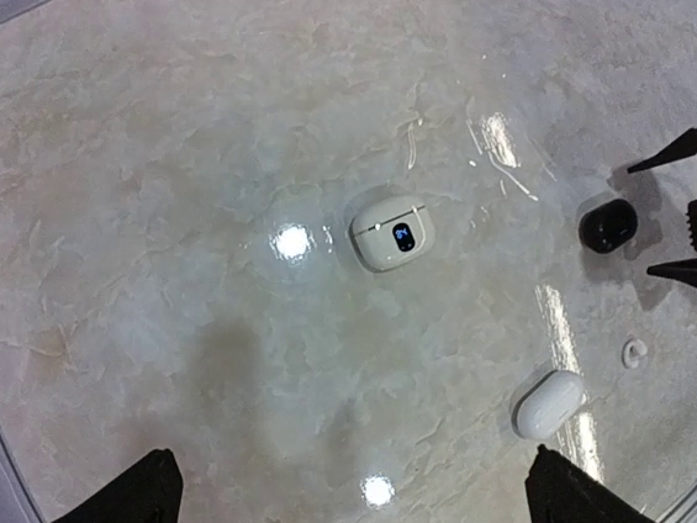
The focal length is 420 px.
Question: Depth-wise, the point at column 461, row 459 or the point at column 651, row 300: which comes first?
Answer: point at column 461, row 459

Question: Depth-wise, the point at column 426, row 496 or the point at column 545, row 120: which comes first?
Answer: point at column 426, row 496

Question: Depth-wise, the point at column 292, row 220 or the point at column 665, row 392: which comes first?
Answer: point at column 292, row 220

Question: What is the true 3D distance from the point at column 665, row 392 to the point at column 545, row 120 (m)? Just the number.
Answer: 0.311

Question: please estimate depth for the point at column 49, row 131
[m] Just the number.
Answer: 0.250

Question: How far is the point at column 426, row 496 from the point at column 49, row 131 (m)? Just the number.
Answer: 0.399

